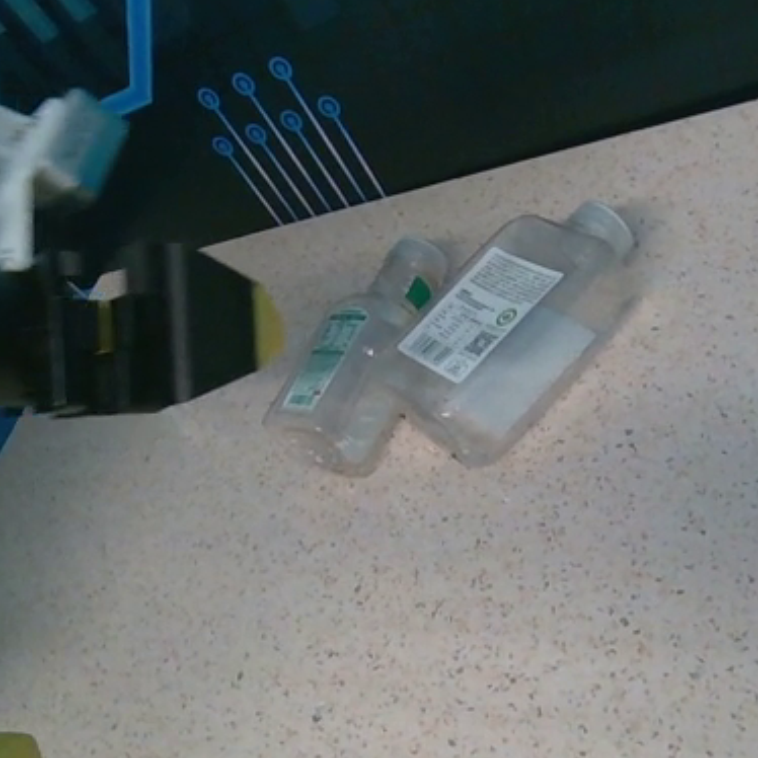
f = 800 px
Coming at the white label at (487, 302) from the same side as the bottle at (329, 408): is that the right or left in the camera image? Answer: Left
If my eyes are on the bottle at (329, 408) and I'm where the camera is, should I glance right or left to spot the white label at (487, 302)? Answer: Right
